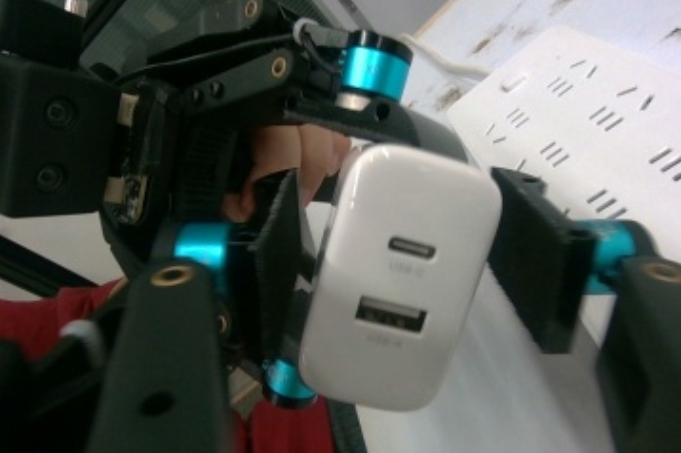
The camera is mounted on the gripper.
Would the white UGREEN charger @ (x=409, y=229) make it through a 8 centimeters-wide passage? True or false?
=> True
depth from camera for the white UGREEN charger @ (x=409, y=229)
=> 8.1 centimeters or so.
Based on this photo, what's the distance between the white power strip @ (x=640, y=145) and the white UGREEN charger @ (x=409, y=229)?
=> About 13.0 centimeters apart.
